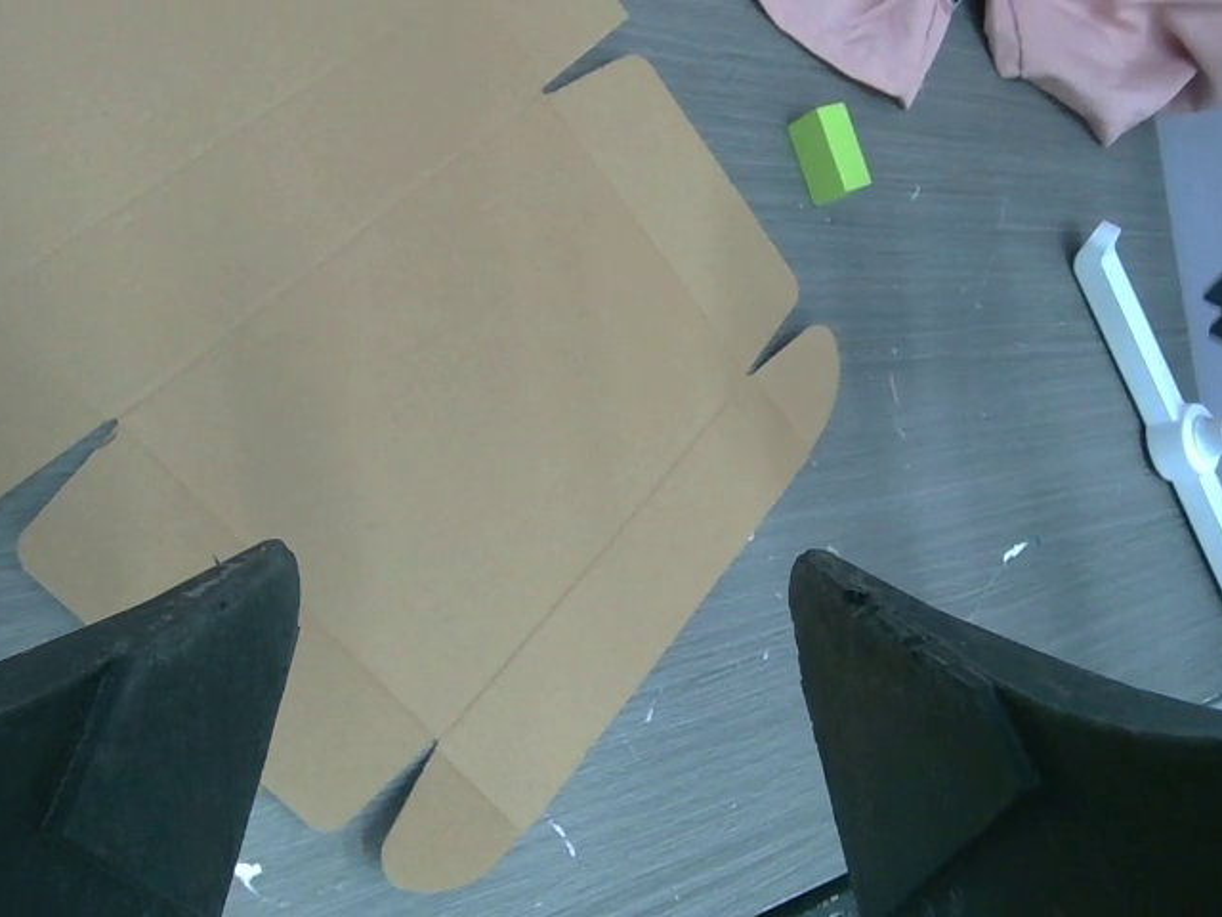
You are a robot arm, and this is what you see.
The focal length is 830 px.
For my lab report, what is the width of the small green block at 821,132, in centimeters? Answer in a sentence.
Width-wise, the small green block at 821,132 comes in at 3.4 centimeters.

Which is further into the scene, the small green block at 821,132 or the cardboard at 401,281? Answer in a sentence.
Given the small green block at 821,132 and the cardboard at 401,281, the farther one from the lens is the small green block.

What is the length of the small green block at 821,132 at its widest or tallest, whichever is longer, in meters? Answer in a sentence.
Lengthwise, the small green block at 821,132 comes in at around 0.052 meters.

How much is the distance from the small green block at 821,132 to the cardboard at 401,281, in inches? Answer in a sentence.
The vector from the small green block at 821,132 to the cardboard at 401,281 has a length of 10.6 inches.

